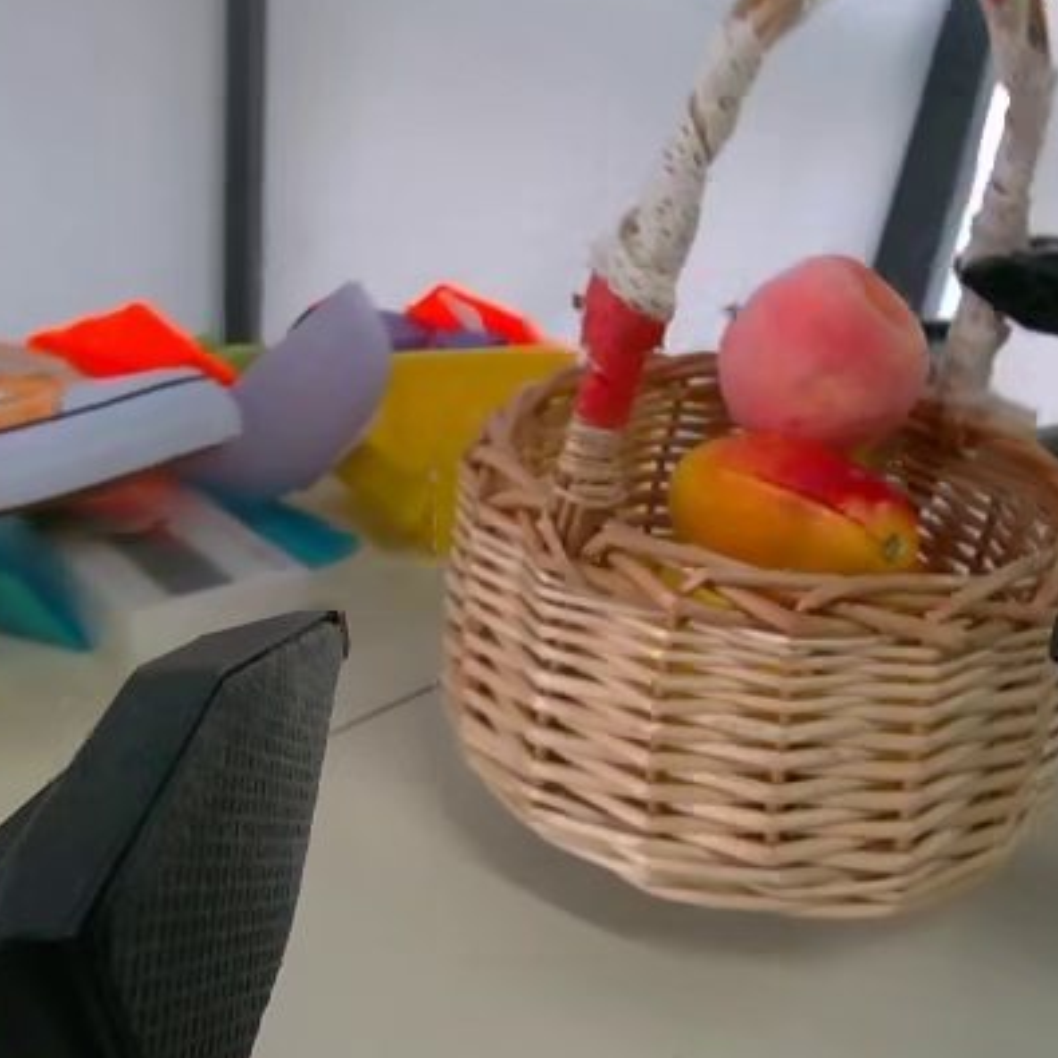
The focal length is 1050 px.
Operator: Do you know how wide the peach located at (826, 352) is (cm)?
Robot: 6.8
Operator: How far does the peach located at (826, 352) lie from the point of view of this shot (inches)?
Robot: 13.1
